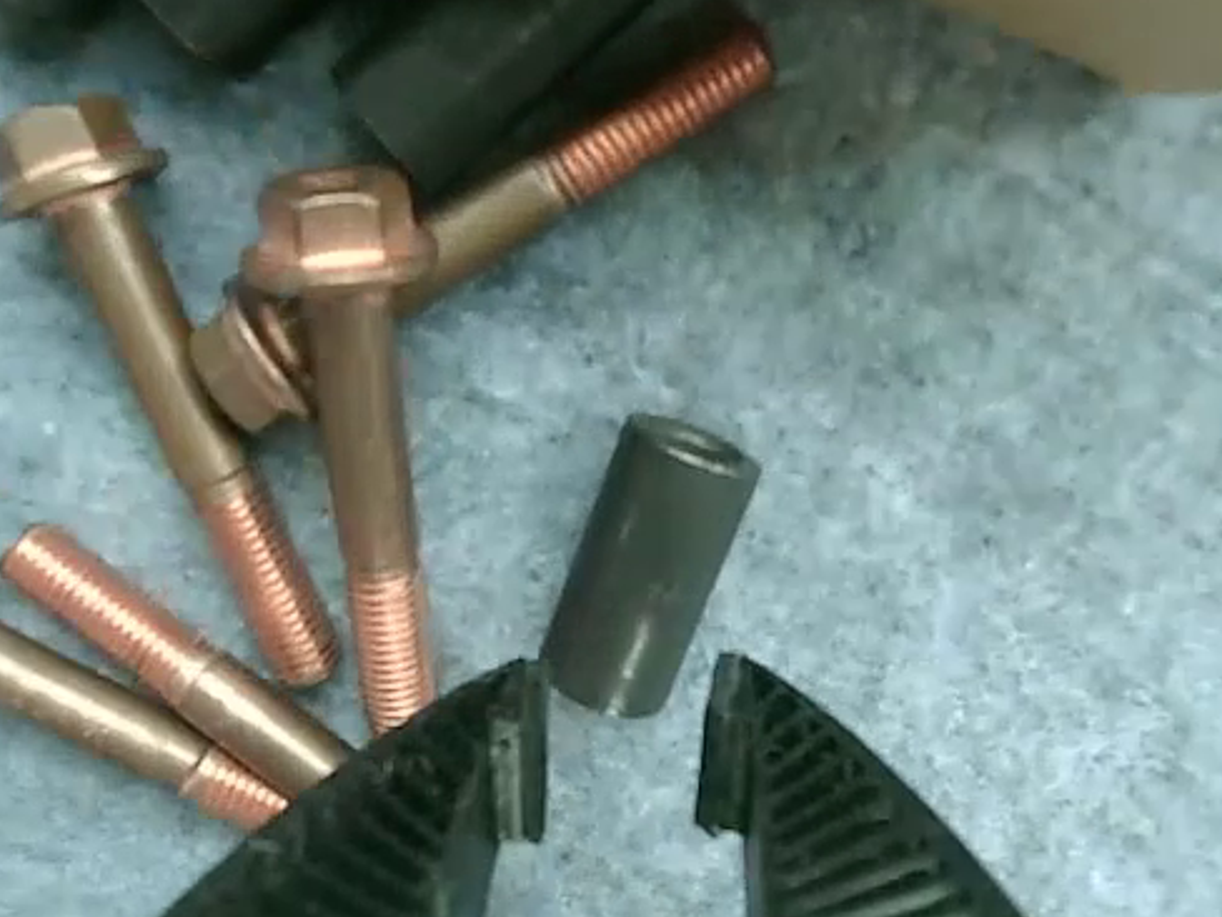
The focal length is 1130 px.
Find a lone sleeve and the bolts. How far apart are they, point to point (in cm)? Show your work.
Lone sleeve: at (649, 567), depth ≈ 13.4 cm
Bolts: at (361, 432), depth ≈ 12.9 cm
Offset across the image ≈ 3.7 cm
Depth offset = 13.4 - 12.9 = 0.5 cm
Distance = sqrt(offset across the image^2 + depth offset^2) = sqrt(3.7^2 + 0.5^2) = 3.7 cm
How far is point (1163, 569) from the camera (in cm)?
14.8
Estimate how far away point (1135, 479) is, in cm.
14.6
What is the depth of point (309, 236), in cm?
11.5
